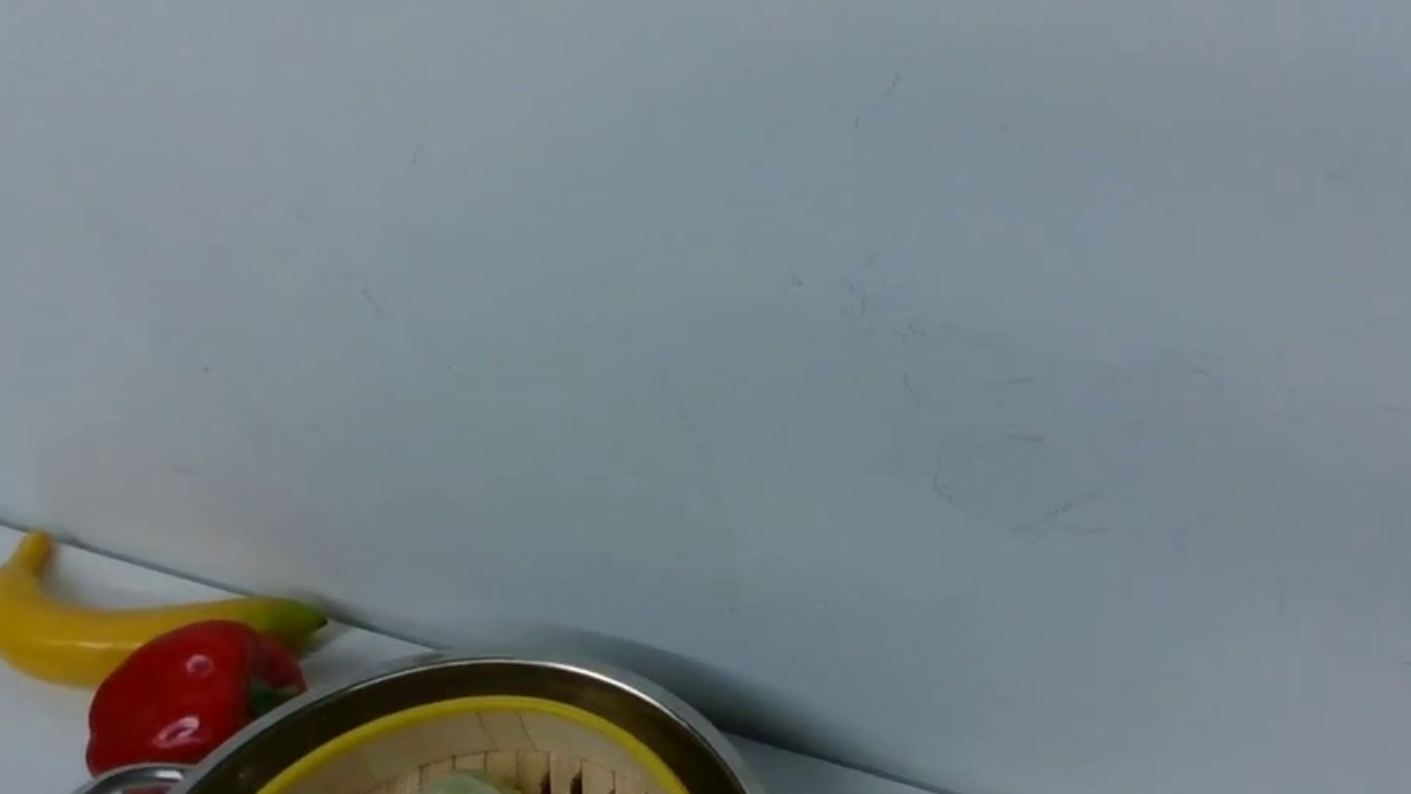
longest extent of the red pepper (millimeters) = 92
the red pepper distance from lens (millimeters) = 633
